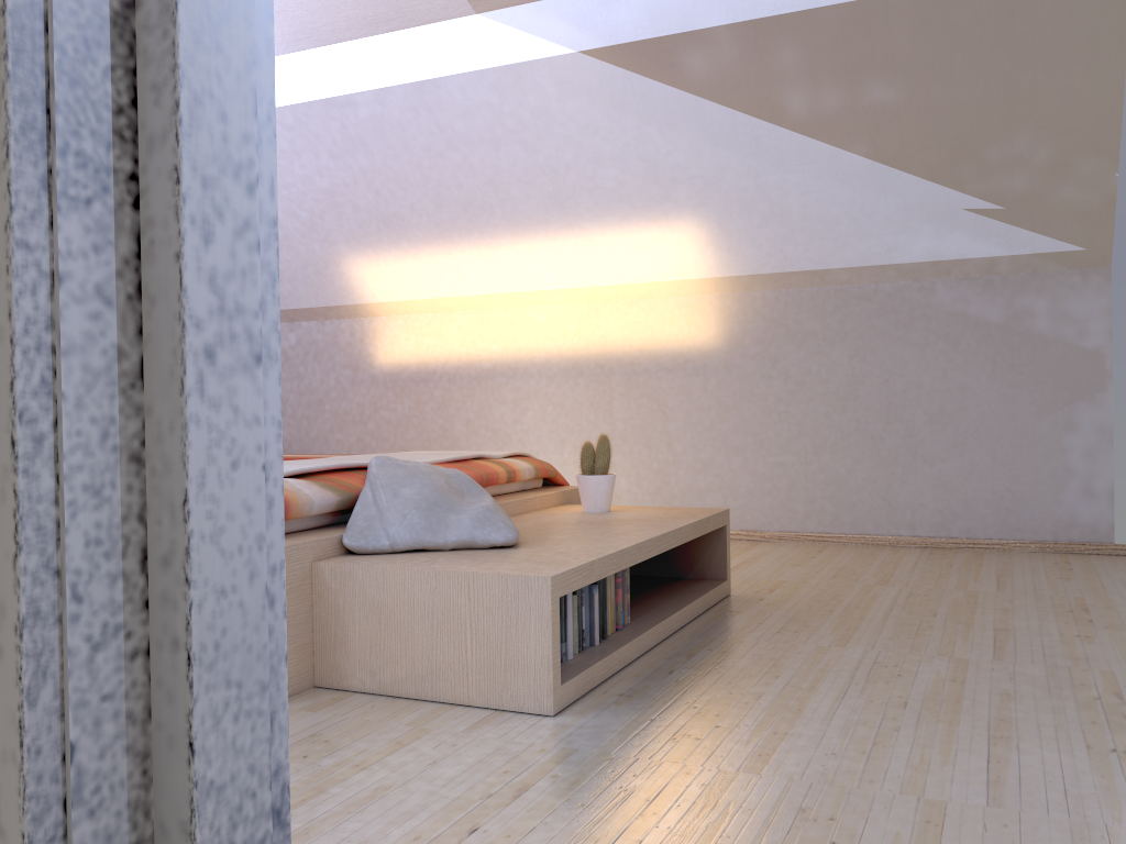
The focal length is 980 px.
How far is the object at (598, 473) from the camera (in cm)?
344.4
